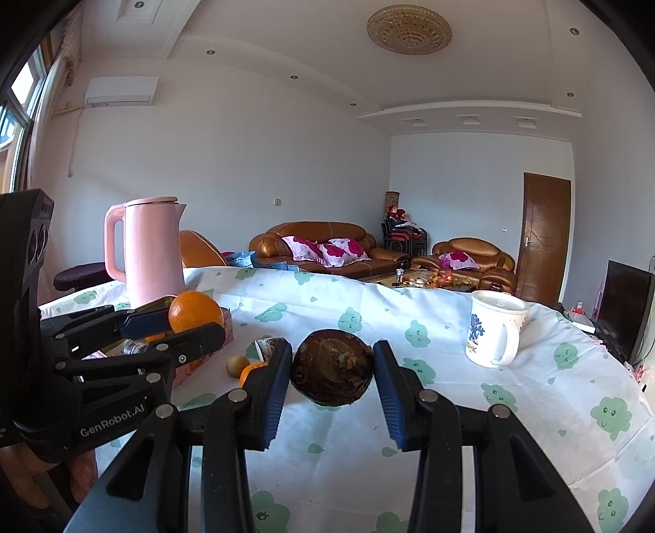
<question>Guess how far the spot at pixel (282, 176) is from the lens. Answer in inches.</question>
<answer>117.4 inches</answer>
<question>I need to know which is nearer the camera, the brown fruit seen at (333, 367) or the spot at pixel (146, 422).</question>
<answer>the spot at pixel (146, 422)</answer>
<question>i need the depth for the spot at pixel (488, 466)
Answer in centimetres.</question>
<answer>4.6 centimetres</answer>
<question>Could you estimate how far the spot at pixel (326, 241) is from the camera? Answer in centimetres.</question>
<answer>323.5 centimetres</answer>
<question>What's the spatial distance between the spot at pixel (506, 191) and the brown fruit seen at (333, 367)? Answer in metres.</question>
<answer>4.450 metres</answer>
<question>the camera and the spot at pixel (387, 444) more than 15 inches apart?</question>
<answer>no</answer>
